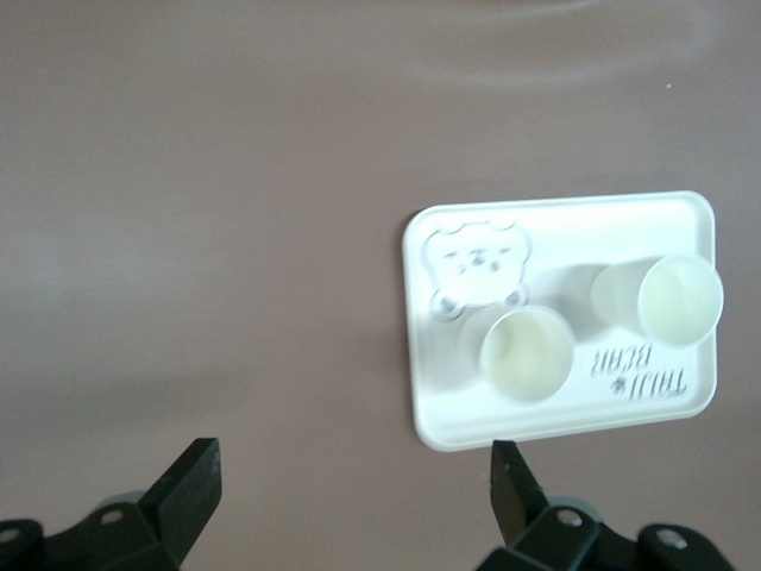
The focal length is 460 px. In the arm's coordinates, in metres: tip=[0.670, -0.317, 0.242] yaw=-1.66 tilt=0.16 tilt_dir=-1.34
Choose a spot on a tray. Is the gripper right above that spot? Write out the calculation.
Tray: at (538, 252)
Going straight down, the gripper lands at: (331, 350)
Gap right in the picture ≈ 0.193 m
Gap up in the picture ≈ 0.086 m
Picture right, in the arm's axes = (cos(yaw), sin(yaw)) = (cos(-1.66), sin(-1.66)) = (-0.089, -0.996)
Picture up, in the arm's axes = (-sin(yaw), cos(yaw)) = (0.996, -0.089)
Move = gap right × picture right + gap up × picture up = 0.193 × (-0.089, -0.996) + 0.086 × (0.996, -0.089) = (0.068, -0.200) m
New position = tip + move = (0.670, -0.317) + (0.068, -0.200) = (0.738, -0.517) m
Distance to move = √(0.068² + (-0.200)²) = 0.211 m
Lined up (within 0.02 m)? 0.211 ≥ 0.02, so no
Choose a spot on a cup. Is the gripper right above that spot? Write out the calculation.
Cup: at (667, 297)
Going straight down, the gripper lands at: (331, 350)
Gap right in the picture ≈ 0.291 m
Gap up in the picture ≈ 0.042 m
Picture right, in the arm's axes = (cos(yaw), sin(yaw)) = (cos(-1.66), sin(-1.66)) = (-0.089, -0.996)
Picture up, in the arm's axes = (-sin(yaw), cos(yaw)) = (0.996, -0.089)
Move = gap right × picture right + gap up × picture up = 0.291 × (-0.089, -0.996) + 0.042 × (0.996, -0.089) = (0.016, -0.294) m
New position = tip + move = (0.670, -0.317) + (0.016, -0.294) = (0.686, -0.611) m
Distance to move = √(0.016² + (-0.294)²) = 0.294 m
Lined up (within 0.02 m)? 0.294 ≥ 0.02, so no
